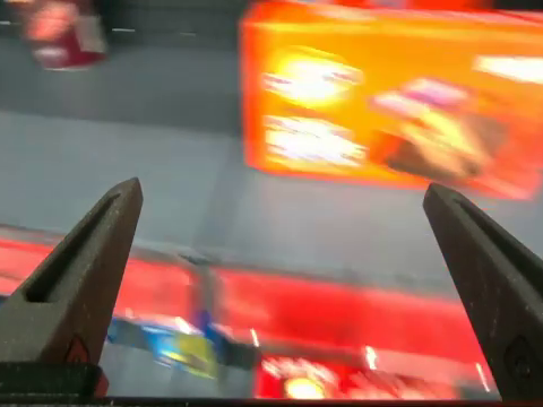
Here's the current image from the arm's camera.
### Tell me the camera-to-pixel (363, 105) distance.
19.4 cm

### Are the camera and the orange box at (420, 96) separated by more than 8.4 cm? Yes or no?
Yes

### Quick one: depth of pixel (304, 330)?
20.1 cm

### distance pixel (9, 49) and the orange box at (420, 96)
39.7 cm

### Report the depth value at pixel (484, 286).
9.2 cm

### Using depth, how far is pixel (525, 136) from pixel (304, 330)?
15.7 cm

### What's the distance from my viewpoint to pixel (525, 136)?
20.0 cm

